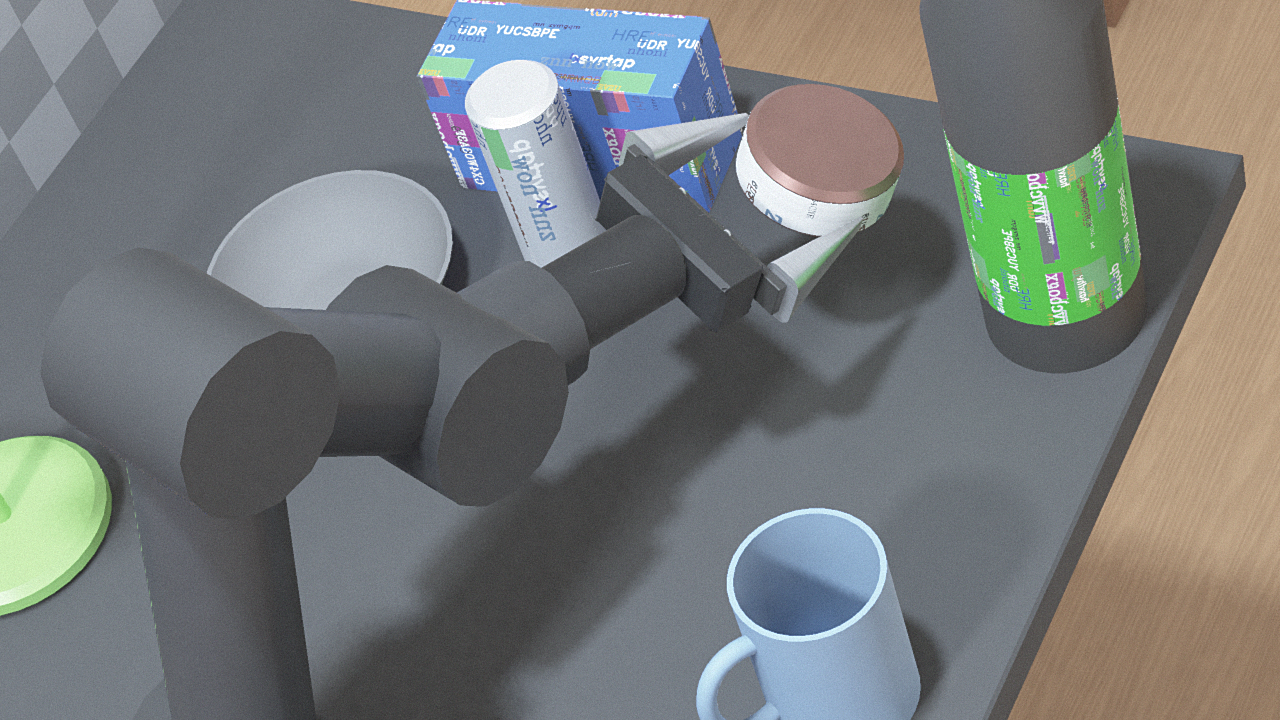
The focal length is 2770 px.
**How much distance separates the camera from pixel [517, 139]?**
around 152 centimetres

**is the camera less than 320 centimetres away from the can @ [534, 158]**
yes

**From where the camera is, is pixel [333, 369] the more distant one compared to pixel [679, 44]?**
no

**For this image, determine the depth of pixel [489, 112].**
around 152 centimetres

